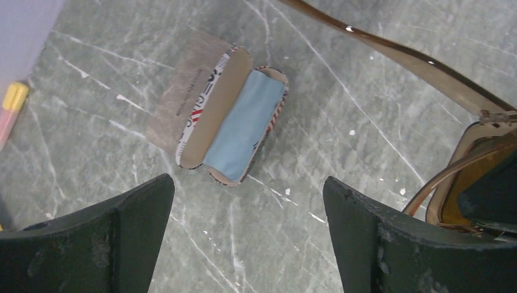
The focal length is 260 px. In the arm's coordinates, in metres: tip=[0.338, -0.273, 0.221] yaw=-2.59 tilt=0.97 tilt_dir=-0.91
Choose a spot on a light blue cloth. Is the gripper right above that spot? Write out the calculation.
Light blue cloth: pixel (228, 155)
Where the gripper would land: (277, 172)
Offset right in the image ≈ -0.062 m
Offset up in the image ≈ 0.021 m
Image right, in the arm's axes = (cos(yaw), sin(yaw)) = (cos(-2.59), sin(-2.59)) = (-0.852, -0.524)
Image up, in the arm's axes = (-sin(yaw), cos(yaw)) = (0.524, -0.852)
Move = offset right × image right + offset up × image up = -0.062 × (-0.852, -0.524) + 0.021 × (0.524, -0.852) = (0.064, 0.015) m
Target = tip + move = (0.338, -0.273) + (0.064, 0.015) = (0.402, -0.258) m
Distance to move = √(0.064² + 0.015²) = 0.066 m
Lined up (within 0.02 m)? 0.066 ≥ 0.02, so no
